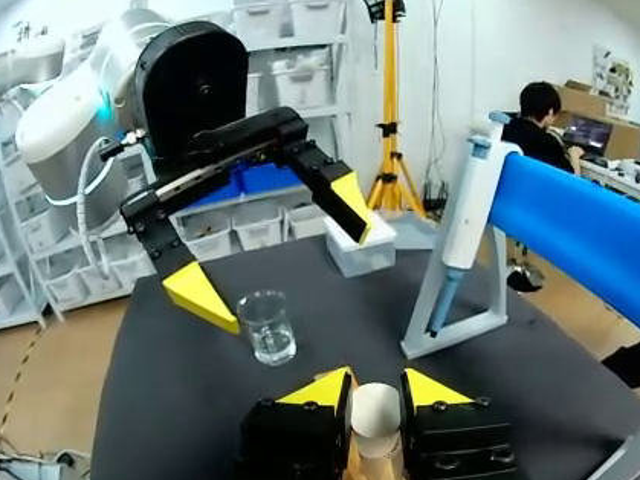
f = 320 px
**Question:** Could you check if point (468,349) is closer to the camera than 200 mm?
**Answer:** no

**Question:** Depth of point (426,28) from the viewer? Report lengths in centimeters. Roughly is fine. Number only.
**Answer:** 204

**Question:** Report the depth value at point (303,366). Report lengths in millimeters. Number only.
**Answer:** 403

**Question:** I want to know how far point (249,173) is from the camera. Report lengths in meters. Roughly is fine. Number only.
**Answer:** 1.70

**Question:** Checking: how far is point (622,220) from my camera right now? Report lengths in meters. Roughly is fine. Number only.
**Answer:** 0.14

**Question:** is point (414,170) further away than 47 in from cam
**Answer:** yes

